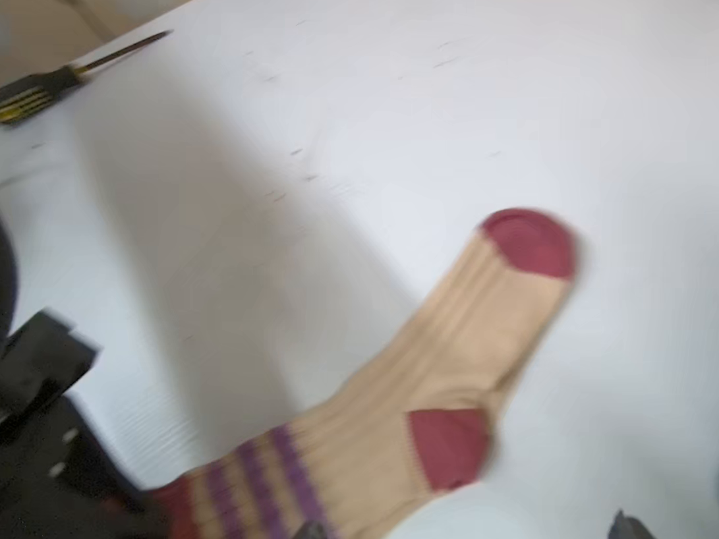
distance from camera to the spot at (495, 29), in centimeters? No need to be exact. 45 cm
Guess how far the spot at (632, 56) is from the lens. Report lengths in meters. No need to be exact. 0.38 m
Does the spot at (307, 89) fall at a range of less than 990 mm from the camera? yes
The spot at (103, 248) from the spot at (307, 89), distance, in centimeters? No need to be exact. 22 cm
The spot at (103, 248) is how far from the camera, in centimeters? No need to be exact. 43 cm
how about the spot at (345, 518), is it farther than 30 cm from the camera no
